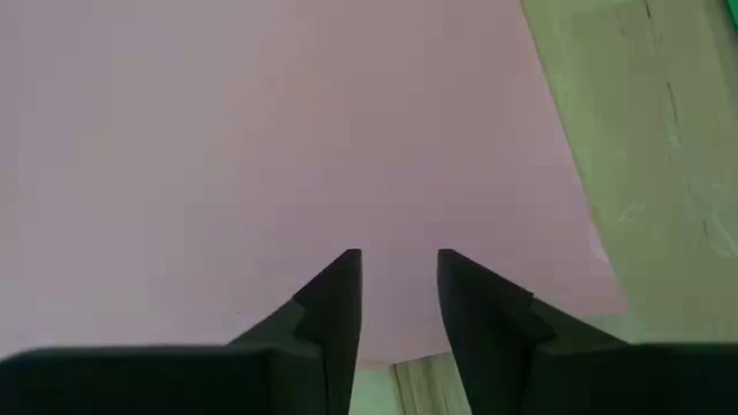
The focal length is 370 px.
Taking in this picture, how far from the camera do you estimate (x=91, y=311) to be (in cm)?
14.3

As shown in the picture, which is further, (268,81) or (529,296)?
(268,81)

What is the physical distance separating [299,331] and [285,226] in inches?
3.01

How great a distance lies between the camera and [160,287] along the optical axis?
0.458 feet

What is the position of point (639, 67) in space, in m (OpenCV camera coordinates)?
(0.090, -0.046, 0.122)

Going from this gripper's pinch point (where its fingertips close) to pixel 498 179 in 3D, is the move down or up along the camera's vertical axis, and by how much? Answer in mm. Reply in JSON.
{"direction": "up", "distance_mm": 28}

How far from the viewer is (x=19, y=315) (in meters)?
0.147

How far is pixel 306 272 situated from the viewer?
0.133 meters

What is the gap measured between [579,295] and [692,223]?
0.042 m

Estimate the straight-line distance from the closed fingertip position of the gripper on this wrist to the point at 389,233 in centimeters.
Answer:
2.3

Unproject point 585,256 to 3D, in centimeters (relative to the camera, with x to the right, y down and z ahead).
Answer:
(7.1, 1.6, 12.1)

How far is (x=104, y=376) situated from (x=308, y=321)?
1.31 inches

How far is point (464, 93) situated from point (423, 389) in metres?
0.101

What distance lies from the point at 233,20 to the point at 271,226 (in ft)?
0.262

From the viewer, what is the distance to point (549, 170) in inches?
4.89

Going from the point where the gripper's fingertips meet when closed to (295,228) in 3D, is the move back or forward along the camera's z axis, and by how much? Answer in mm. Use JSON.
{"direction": "forward", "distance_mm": 25}

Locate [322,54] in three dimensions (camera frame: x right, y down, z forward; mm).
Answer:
(-16, -56, 136)

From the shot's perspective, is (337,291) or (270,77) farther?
(270,77)

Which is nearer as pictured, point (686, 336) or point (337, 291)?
point (337, 291)

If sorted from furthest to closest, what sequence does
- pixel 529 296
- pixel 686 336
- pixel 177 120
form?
pixel 177 120 → pixel 686 336 → pixel 529 296

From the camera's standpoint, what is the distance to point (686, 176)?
0.119 m

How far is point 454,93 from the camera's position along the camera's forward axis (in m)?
0.129

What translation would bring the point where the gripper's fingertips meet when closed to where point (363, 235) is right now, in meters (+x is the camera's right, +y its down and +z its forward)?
(-0.012, -0.009, 0.022)

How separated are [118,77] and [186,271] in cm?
8.1

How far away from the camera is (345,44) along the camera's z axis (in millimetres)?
135

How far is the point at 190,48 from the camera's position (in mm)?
143

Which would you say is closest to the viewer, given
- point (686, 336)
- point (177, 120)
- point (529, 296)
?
point (529, 296)
